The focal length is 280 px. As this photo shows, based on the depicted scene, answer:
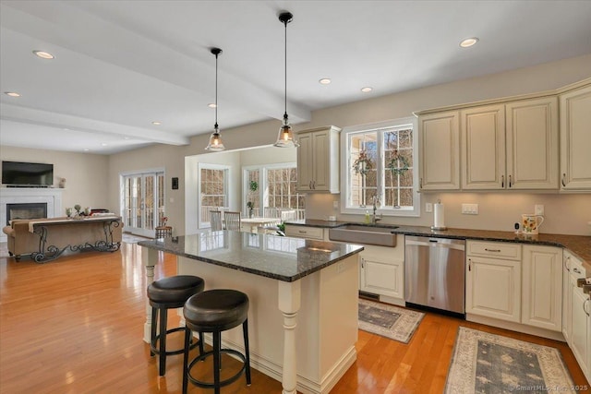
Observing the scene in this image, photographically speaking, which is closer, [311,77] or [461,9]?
[461,9]

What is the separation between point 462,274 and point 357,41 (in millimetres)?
2543

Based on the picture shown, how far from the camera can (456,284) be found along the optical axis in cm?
298

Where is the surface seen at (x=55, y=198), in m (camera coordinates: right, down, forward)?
(-7.49, 0.06, 8.88)

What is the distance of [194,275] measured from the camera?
2.65 meters

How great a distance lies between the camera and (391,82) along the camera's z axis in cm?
355

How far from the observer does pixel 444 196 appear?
3596 millimetres

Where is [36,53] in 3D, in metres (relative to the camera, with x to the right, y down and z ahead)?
(-2.60, -1.44, 2.85)

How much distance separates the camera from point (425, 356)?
7.76 ft

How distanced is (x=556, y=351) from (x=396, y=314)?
4.36 ft

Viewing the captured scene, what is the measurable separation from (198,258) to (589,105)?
350 centimetres

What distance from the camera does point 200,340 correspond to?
2.31 meters

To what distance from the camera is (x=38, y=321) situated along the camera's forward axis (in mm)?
3025

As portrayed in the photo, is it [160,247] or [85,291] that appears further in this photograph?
[85,291]

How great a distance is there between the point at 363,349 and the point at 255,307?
41.8 inches

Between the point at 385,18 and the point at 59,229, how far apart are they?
23.8 feet

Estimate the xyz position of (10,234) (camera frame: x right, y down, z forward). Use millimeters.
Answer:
(-5701, 758, 5680)

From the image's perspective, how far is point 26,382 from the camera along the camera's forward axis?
205 centimetres

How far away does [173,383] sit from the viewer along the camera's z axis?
2.04 meters

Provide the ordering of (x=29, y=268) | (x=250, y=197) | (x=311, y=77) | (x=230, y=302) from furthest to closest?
1. (x=250, y=197)
2. (x=29, y=268)
3. (x=311, y=77)
4. (x=230, y=302)

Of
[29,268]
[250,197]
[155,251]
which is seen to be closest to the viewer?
[155,251]

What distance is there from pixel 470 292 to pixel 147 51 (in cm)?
391
